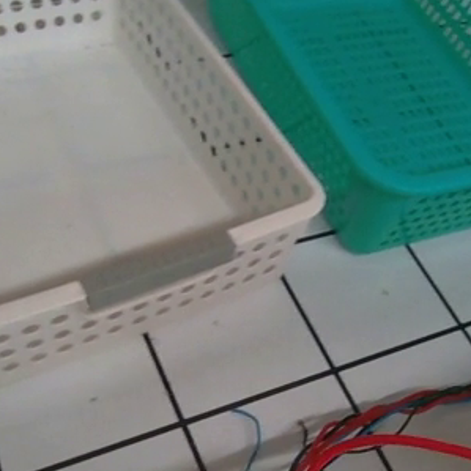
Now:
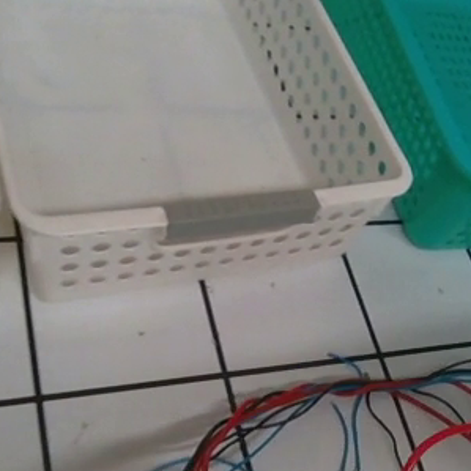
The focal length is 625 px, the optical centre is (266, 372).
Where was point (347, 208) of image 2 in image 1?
[267, 238]
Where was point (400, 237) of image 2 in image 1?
[336, 246]
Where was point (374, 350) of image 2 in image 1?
[327, 367]
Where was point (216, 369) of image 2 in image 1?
[173, 419]
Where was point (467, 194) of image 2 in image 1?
[384, 198]
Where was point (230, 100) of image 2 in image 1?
[146, 146]
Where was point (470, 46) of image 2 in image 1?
[377, 40]
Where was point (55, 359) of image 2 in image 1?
[12, 444]
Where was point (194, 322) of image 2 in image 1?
[144, 376]
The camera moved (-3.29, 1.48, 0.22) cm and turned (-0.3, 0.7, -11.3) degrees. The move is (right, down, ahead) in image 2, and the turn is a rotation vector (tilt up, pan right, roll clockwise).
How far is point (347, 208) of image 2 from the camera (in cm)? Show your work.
In image 1: (267, 238)
Lens distortion: small
With the camera's turn undone = (267, 238) rotated by (0.3, -0.7, 11.3) degrees = (286, 237)
Disparity in x = 286 - 347 = -61 px
Pixels from centre = 286 - 266 = 20 px
Depth = (focal length * move right - pixels from centre * move ahead) / disparity = (625 * (-3.29) - 20 * 0.22) / (-61) = (-2056.25 - 4.4) / (-61) = -2060.65 / (-61) = 33.8 cm
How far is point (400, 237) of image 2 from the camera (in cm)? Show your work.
In image 1: (336, 246)
Lens distortion: small
With the camera's turn undone = (336, 246) rotated by (0.3, -0.7, 11.3) degrees = (352, 258)
Disparity in x = 352 - 400 = -48 px
Pixels from centre = 352 - 266 = 86 px
Depth = (focal length * move right - pixels from centre * move ahead) / disparity = (625 * (-3.29) - 86 * 0.22) / (-48) = (-2056.25 - 18.92) / (-48) = -2075.17 / (-48) = 43.2 cm
